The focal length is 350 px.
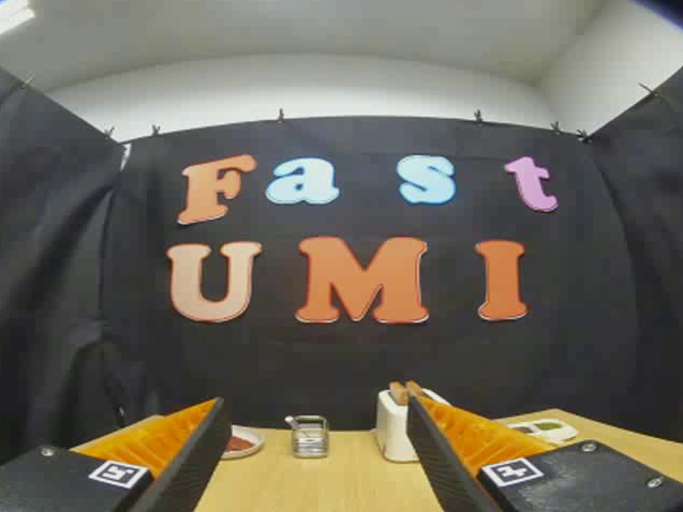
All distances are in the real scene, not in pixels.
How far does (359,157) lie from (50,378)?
3.501 feet

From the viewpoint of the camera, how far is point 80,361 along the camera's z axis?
70.7cm

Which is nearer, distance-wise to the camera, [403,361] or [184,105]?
[403,361]

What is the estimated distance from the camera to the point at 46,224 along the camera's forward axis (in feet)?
2.18

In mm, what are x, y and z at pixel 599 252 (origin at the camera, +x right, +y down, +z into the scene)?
(729, -29, 791)

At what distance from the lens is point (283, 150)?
0.91 metres

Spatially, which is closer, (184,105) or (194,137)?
(194,137)

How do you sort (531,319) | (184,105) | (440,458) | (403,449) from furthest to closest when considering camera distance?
1. (184,105)
2. (531,319)
3. (403,449)
4. (440,458)

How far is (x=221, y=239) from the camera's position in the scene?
2.845 ft

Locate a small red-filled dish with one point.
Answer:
[242, 442]

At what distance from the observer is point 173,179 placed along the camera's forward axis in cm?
91.7

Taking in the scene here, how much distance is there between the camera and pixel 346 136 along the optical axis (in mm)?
917

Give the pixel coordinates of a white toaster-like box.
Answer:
(397, 430)

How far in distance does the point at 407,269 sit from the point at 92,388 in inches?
36.17

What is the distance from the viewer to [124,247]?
85.4 centimetres

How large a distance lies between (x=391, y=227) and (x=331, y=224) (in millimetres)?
146

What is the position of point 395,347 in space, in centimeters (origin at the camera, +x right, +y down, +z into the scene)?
(12.7, 24.1, 78.1)

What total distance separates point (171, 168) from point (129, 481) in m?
1.05

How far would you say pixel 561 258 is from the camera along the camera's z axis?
79.9cm
